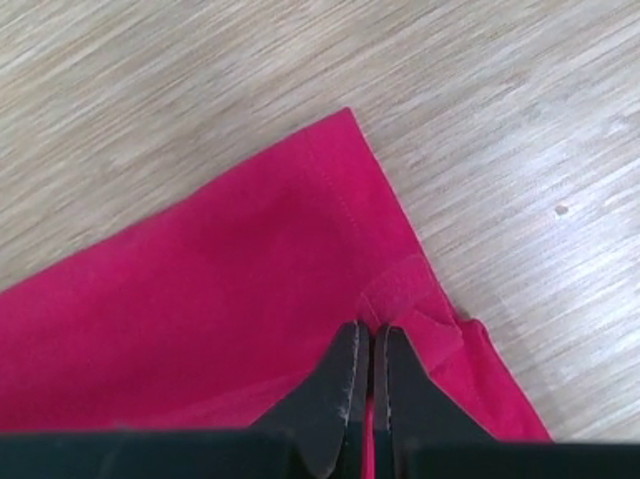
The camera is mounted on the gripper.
> Tell me how far into the scene the spot at pixel column 173, row 280 sits, measured from the camera.
[a] 41.5 cm
[b] 75.1 cm
[c] 136.0 cm
[d] 22.9 cm
[d] 22.9 cm
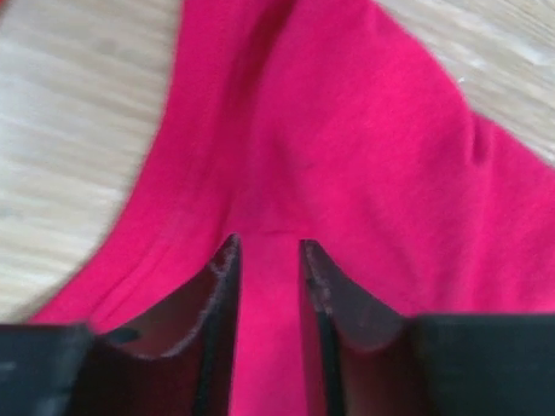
> Tell me how far into the scene the spot at pixel column 345, row 313 sits, measured from the camera.
[a] 8.7 cm
[b] 14.0 cm
[c] 5.4 cm
[d] 3.3 cm
[a] 8.7 cm
